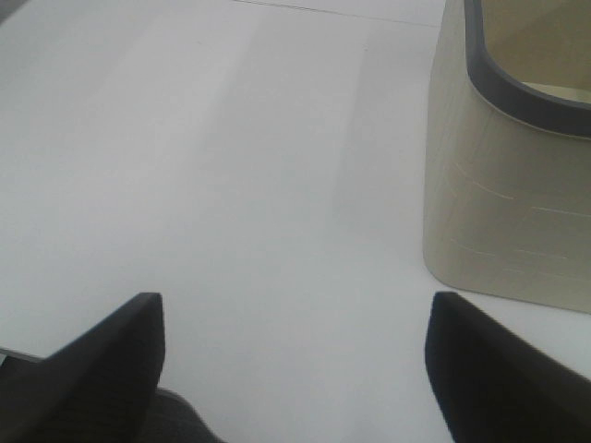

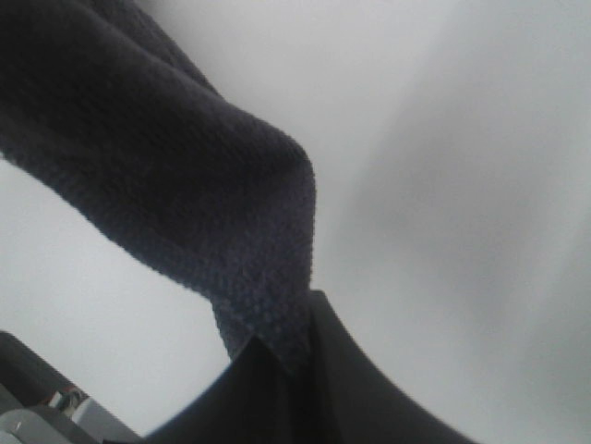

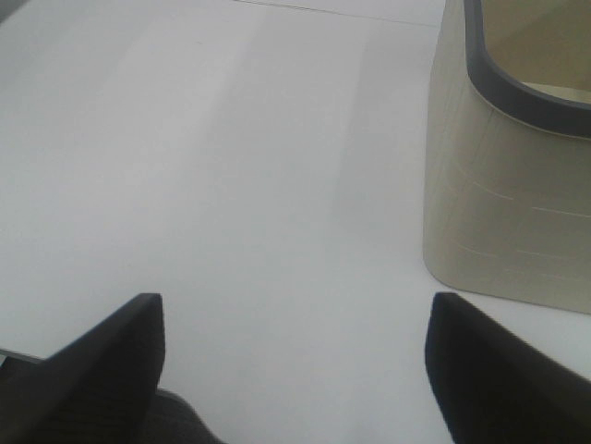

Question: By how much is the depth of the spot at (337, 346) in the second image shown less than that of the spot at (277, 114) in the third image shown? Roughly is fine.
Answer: 0.44m.

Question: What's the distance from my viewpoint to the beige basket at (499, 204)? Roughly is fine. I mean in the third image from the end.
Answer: 0.29m.

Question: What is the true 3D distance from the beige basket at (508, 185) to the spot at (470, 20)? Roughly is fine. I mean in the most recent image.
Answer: 0.10m.

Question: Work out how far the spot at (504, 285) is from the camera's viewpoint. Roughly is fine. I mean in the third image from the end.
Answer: 0.37m.

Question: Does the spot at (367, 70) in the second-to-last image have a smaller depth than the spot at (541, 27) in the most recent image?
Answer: Yes.

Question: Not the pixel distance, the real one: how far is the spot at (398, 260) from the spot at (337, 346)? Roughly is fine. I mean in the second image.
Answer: 0.27m.

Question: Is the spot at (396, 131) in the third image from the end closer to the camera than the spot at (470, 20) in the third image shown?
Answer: No.

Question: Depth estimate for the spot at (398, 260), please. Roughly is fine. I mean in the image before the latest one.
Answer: 0.35m.

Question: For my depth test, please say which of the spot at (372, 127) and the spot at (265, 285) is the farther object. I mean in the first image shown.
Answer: The spot at (372, 127).

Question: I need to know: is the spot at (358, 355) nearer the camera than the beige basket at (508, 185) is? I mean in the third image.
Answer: No.

